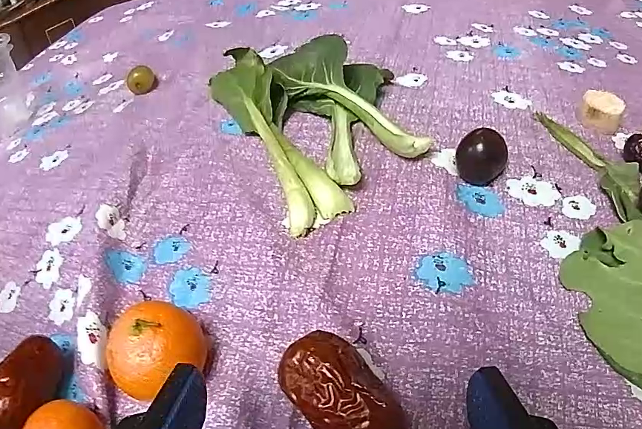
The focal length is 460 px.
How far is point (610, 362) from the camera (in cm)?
14.4
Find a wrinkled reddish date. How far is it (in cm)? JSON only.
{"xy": [326, 380], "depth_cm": 13.2}
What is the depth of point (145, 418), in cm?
9.0
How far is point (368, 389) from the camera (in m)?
0.131
